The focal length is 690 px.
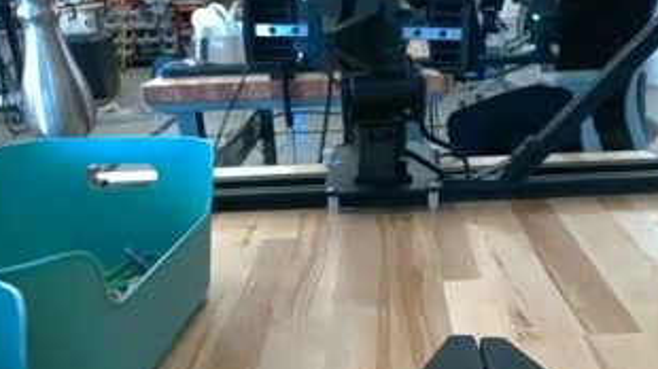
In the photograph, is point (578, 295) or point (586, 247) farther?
point (586, 247)

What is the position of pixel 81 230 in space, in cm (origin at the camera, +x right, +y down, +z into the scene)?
(-20.5, 4.0, 60.5)

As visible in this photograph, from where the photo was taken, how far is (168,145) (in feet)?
1.91

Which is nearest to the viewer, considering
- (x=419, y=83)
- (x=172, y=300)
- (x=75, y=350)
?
(x=75, y=350)

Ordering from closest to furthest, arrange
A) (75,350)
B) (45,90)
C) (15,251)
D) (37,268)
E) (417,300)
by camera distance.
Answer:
(37,268) < (75,350) < (417,300) < (15,251) < (45,90)

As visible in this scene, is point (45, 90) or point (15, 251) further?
point (45, 90)

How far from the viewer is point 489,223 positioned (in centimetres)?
68.9

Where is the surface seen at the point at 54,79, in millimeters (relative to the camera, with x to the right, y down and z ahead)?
(-240, -90, 655)

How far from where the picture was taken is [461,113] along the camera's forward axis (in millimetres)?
2263

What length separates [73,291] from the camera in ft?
1.15

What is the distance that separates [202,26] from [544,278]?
69.39 inches

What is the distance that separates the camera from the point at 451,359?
9.2 cm

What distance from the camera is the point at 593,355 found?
1.414ft

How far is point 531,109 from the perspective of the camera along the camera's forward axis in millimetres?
2051

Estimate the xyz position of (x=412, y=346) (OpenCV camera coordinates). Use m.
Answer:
(0.058, 0.113, 0.466)

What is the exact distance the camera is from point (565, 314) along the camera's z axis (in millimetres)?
487

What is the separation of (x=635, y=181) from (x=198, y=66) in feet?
5.04

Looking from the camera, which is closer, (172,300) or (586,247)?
(172,300)

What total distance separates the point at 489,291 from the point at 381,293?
0.287 ft

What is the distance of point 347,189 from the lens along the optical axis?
0.76 metres

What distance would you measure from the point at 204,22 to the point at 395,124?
4.970ft

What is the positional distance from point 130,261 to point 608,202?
0.49 m

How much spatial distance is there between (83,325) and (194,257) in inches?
6.08
